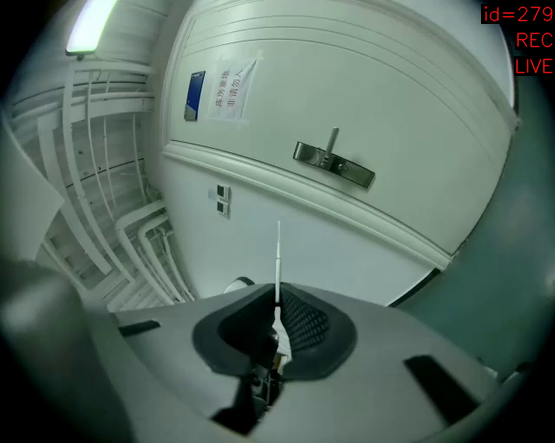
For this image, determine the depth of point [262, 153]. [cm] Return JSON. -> {"estimate_cm": 52.9}
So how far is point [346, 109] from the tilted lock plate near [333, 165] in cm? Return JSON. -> {"estimate_cm": 21.7}
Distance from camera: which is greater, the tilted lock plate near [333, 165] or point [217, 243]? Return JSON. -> {"estimate": "point [217, 243]"}
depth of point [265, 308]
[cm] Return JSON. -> {"estimate_cm": 9.1}
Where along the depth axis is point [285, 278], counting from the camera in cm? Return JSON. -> {"estimate_cm": 87.0}
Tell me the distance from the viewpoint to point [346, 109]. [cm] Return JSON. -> {"estimate_cm": 35.2}
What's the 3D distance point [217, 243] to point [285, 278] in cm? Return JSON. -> {"estimate_cm": 56.4}
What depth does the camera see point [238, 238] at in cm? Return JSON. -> {"estimate_cm": 82.9}
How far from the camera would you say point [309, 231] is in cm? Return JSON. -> {"estimate_cm": 64.1}
